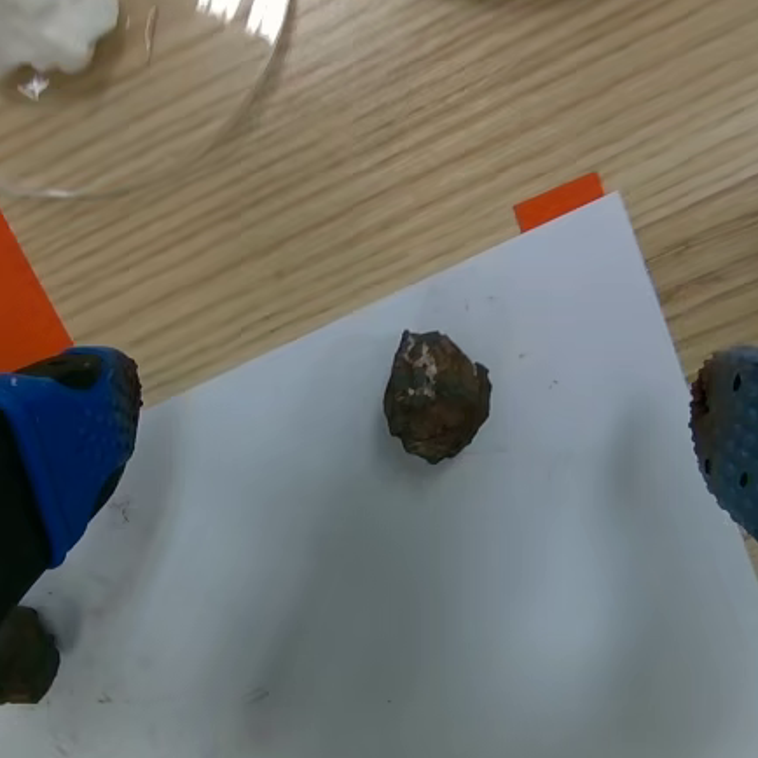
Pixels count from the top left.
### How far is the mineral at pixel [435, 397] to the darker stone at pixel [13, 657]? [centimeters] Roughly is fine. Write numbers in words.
Eleven centimetres

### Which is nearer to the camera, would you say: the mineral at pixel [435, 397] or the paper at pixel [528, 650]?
The mineral

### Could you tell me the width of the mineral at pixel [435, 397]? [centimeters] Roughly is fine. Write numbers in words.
Two centimetres

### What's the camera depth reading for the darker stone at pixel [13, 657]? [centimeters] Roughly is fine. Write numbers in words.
Fifteen centimetres

